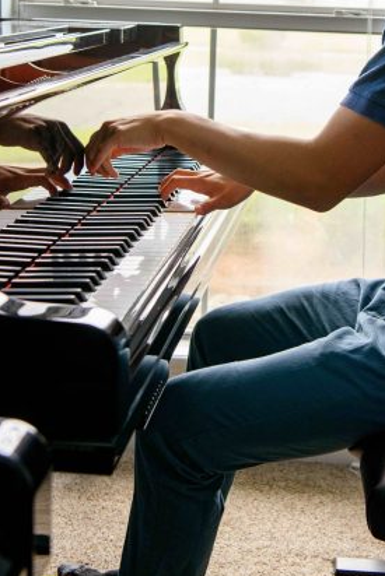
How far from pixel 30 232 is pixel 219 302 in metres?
1.55

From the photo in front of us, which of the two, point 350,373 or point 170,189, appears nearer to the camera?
point 350,373

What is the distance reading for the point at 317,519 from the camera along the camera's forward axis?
243 cm

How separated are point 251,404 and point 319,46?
147cm

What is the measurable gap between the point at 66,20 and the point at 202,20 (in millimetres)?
427

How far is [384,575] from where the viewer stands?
2200 mm

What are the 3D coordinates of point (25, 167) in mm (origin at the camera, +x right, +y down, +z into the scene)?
(-234, -170, 1409)

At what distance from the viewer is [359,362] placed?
1425 millimetres

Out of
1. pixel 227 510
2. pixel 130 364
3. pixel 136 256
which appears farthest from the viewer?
pixel 227 510

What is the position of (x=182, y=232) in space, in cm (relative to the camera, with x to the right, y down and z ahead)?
(-2, -9, 161)

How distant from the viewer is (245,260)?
2879 millimetres

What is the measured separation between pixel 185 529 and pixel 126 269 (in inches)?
17.8

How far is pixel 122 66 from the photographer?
167 centimetres

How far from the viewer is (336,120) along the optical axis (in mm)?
1368

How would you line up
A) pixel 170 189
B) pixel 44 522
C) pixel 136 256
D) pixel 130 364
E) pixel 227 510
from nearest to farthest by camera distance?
pixel 44 522, pixel 130 364, pixel 136 256, pixel 170 189, pixel 227 510

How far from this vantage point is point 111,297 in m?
1.21

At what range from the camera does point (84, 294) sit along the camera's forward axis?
117 cm

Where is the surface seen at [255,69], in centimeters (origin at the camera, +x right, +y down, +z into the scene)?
(17, -59, 268)

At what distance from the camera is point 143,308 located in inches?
47.7

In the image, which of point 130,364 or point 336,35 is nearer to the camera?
point 130,364

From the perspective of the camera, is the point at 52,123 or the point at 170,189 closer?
the point at 52,123

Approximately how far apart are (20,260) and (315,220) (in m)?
1.60

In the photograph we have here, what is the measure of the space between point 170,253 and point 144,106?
2.03 ft
